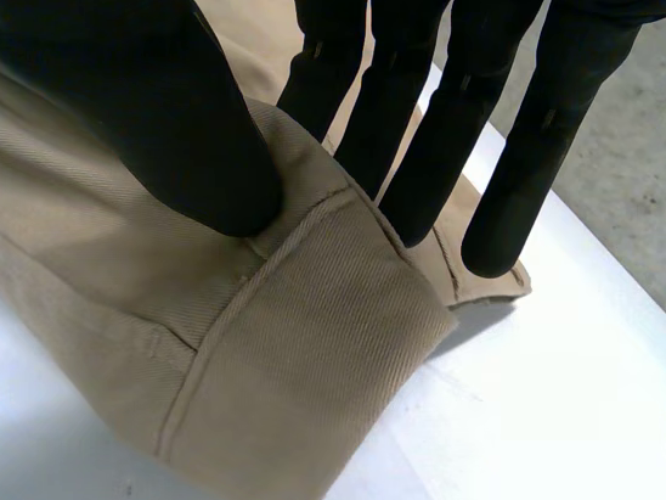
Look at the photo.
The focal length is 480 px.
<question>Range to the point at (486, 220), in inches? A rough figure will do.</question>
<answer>5 inches</answer>
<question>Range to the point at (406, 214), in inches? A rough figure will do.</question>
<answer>5 inches</answer>
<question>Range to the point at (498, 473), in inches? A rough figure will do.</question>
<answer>9 inches</answer>
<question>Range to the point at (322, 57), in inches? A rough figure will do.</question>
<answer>5 inches</answer>
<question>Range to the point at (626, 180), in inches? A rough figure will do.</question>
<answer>24 inches</answer>
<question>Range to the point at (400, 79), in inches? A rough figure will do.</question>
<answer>5 inches</answer>
